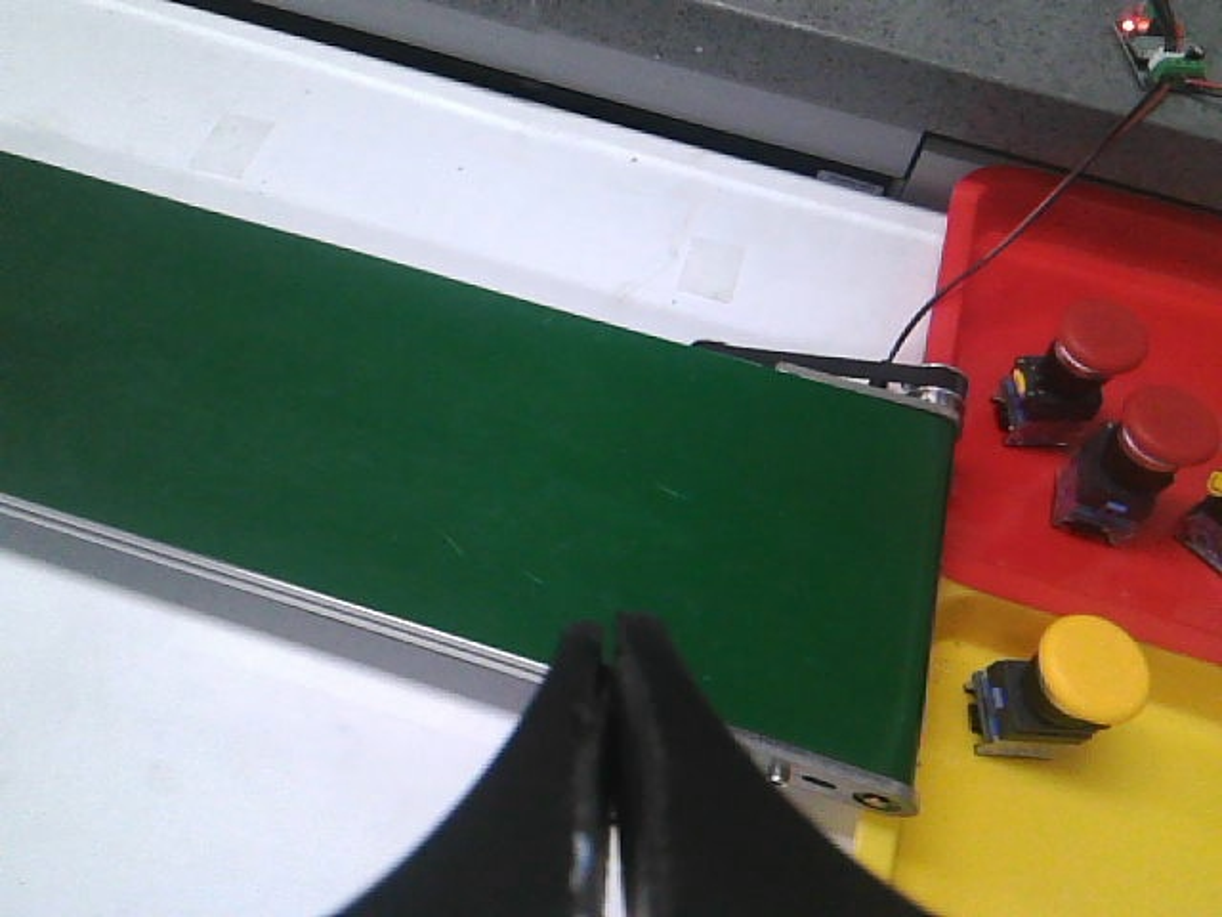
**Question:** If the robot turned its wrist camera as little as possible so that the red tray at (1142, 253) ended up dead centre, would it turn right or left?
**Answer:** right

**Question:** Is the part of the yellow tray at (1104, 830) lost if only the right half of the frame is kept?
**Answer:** no

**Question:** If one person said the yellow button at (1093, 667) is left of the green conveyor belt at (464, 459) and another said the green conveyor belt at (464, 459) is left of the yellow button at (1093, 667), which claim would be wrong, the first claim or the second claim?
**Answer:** the first claim

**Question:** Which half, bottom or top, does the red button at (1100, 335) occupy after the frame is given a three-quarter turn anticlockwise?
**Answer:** bottom

